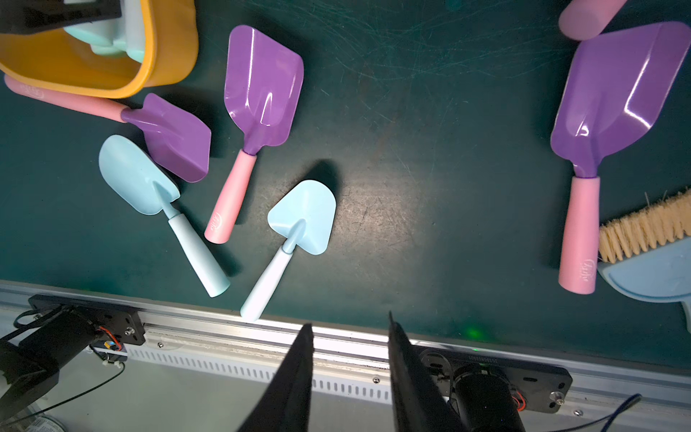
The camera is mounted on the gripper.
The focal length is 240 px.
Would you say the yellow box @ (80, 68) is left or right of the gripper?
left
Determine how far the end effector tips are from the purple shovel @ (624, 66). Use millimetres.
around 264 mm
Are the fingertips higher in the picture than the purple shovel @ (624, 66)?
no
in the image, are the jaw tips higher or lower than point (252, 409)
higher
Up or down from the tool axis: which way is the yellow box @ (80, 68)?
up
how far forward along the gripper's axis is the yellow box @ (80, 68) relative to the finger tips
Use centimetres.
around 17.0 cm
